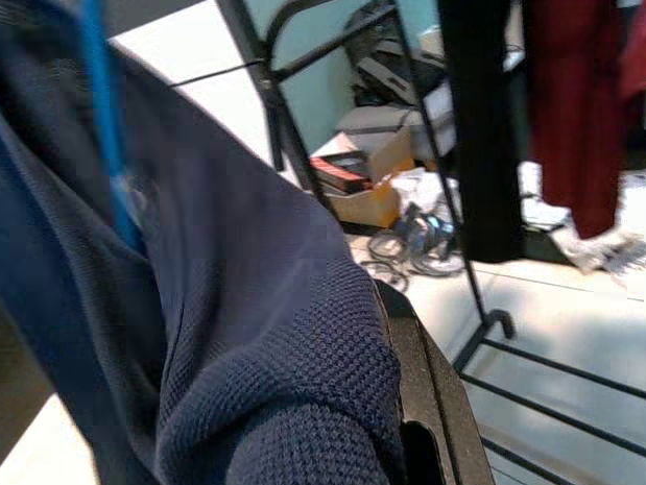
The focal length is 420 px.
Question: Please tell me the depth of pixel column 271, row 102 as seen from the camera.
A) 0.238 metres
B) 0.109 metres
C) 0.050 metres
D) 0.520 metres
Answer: D) 0.520 metres

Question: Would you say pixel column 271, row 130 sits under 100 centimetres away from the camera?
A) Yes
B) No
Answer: A) Yes

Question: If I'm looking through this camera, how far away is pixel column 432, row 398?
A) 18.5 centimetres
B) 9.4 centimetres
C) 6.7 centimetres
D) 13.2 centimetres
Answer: C) 6.7 centimetres

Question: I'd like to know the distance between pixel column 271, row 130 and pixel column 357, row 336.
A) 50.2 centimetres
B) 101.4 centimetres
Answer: A) 50.2 centimetres

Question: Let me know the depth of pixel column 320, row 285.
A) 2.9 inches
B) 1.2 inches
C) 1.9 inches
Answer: A) 2.9 inches

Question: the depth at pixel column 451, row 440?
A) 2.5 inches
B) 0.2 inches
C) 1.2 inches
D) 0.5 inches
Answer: A) 2.5 inches

